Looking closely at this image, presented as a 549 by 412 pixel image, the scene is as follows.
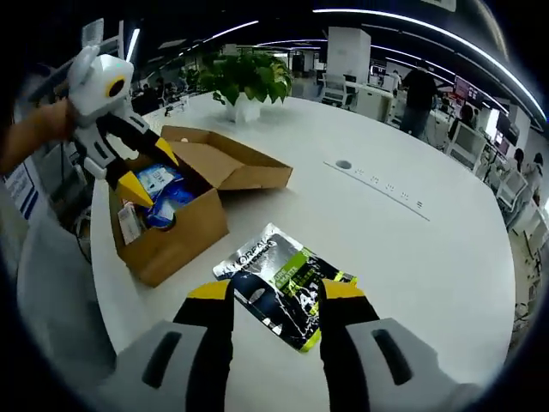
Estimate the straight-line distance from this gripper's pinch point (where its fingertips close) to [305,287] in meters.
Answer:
0.102

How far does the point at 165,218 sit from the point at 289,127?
52.9cm

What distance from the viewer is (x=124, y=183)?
0.448 ft

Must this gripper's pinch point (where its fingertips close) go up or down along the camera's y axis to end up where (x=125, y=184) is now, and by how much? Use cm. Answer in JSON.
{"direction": "up", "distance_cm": 7.4}

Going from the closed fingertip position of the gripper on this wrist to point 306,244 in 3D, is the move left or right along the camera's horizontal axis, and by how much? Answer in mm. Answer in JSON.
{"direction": "right", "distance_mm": 36}

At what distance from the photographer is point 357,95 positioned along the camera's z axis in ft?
8.066

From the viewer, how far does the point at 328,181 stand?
1.224 ft

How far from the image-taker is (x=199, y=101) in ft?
3.753

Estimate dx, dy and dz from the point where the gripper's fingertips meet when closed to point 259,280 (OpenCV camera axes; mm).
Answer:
(-31, 44, 90)

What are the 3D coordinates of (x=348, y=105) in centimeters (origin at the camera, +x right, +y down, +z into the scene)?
(132.0, -175.8, 271.0)

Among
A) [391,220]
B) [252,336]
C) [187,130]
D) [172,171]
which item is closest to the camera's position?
[252,336]

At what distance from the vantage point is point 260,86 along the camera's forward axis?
0.533 meters

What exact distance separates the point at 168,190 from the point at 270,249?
204 millimetres

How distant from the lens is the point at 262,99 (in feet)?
1.914

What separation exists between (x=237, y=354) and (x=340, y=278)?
0.163 meters

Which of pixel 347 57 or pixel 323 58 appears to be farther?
pixel 323 58

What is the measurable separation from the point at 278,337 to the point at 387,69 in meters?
6.353

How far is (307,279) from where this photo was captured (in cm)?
21.9

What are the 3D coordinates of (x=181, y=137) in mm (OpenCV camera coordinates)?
(-247, -173, 410)

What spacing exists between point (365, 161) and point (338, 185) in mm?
158

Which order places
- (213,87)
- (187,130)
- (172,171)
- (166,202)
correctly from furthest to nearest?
(213,87) → (187,130) → (172,171) → (166,202)

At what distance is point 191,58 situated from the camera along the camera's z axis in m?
4.188

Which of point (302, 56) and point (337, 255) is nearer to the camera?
point (337, 255)

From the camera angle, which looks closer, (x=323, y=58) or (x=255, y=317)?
(x=255, y=317)

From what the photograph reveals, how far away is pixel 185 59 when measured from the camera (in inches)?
162.07

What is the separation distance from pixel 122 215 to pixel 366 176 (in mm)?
503

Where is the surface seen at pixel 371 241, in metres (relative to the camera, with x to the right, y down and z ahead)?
(0.156, 0.062, 0.258)
